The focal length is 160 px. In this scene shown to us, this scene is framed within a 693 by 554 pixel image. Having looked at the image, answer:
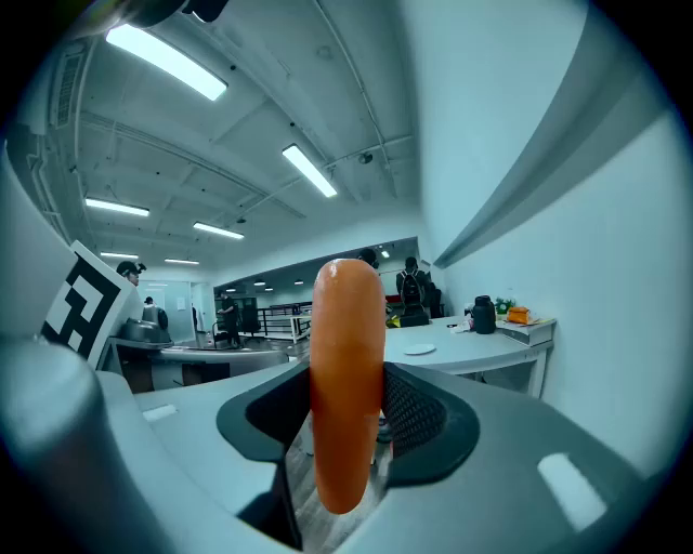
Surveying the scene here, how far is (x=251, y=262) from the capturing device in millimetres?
4682

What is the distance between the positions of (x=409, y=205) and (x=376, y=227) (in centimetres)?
88.2

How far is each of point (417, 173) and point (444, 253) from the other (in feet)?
4.664

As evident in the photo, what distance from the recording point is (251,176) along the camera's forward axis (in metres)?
2.375

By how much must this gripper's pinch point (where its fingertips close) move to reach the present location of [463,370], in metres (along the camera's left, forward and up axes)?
(-0.487, 0.428, -0.325)

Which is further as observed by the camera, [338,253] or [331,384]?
[338,253]

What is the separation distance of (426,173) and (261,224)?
4221mm

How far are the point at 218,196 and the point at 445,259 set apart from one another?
454.3 centimetres

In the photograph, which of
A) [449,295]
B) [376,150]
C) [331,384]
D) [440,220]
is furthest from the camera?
[449,295]

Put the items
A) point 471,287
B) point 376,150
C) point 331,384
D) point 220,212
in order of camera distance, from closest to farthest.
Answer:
point 331,384 → point 471,287 → point 376,150 → point 220,212

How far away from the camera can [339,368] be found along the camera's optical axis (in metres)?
0.080

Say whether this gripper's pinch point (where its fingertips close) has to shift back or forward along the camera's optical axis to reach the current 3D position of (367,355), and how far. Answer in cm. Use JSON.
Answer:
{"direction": "back", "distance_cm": 2.4}

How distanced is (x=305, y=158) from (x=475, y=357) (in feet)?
7.751

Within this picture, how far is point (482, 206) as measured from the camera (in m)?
0.743

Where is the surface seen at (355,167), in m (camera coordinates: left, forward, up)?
(-0.150, 2.474, 1.905)

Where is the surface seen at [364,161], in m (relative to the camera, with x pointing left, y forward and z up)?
(-0.236, 1.928, 1.580)

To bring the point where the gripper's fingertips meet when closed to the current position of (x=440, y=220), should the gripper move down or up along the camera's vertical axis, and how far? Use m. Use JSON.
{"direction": "up", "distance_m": 0.750}

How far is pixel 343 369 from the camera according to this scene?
0.261 feet

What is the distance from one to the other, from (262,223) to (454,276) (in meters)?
4.656

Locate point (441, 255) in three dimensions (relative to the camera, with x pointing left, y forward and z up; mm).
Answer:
(-1337, 2122, 323)

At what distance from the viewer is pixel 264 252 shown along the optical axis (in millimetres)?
4495

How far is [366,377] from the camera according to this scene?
0.080 m

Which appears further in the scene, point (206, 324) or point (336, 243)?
point (206, 324)

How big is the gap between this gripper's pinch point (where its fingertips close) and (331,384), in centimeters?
2.7

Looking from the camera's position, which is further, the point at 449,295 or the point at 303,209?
the point at 303,209

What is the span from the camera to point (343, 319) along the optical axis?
0.278 feet

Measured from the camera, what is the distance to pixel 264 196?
2.944 metres
